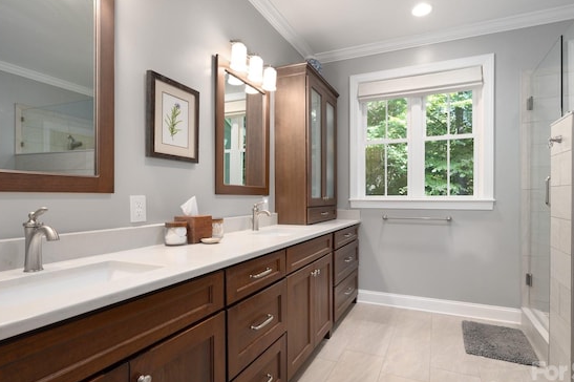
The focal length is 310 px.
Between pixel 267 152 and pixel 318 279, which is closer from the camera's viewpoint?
pixel 318 279

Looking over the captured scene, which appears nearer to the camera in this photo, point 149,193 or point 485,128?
point 149,193

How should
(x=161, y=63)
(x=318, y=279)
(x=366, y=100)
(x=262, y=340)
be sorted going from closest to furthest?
1. (x=262, y=340)
2. (x=161, y=63)
3. (x=318, y=279)
4. (x=366, y=100)

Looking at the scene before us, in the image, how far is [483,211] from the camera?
2672mm

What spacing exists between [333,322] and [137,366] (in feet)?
5.73

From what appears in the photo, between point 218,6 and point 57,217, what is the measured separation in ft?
5.23

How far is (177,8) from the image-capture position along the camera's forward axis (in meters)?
1.75

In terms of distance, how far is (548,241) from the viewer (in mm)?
1968

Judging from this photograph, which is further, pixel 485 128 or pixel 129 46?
pixel 485 128

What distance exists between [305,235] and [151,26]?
134cm

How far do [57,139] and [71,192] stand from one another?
0.20 meters

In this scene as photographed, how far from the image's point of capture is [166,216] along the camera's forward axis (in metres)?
1.65

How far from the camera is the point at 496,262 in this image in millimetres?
2624

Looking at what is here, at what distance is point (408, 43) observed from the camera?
2975mm

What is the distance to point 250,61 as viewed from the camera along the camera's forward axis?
227cm

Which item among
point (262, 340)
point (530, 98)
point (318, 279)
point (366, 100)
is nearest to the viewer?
point (262, 340)

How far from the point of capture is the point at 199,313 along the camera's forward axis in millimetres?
1034

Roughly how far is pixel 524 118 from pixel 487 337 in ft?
5.92

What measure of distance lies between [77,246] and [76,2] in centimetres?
95

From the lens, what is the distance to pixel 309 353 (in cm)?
186

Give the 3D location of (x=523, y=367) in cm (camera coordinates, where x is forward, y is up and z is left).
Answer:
(185, -111, -148)

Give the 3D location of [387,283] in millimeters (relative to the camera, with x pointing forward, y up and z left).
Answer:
(3011, -920, -999)

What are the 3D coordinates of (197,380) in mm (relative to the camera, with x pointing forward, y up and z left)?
(1024, -621, 290)
